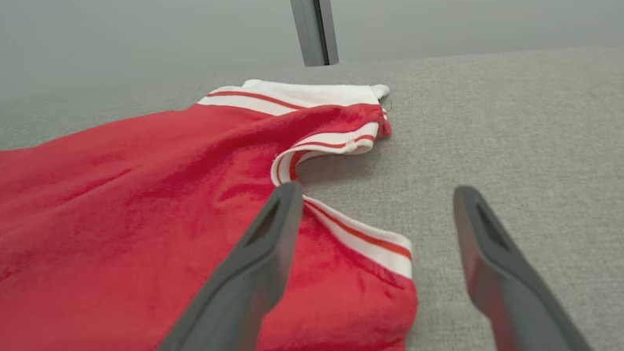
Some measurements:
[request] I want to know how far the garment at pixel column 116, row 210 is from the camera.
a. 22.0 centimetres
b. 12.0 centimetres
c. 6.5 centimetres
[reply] a.
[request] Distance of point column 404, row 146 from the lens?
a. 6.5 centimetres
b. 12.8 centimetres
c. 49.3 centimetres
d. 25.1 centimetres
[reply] d.
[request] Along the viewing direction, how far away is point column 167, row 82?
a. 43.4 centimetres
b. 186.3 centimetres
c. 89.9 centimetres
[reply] a.
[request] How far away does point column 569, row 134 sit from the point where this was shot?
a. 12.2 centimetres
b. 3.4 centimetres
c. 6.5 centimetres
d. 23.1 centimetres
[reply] d.
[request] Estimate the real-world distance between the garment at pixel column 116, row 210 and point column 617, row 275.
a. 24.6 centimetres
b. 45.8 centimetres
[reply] a.
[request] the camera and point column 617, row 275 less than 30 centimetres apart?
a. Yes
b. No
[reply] a.
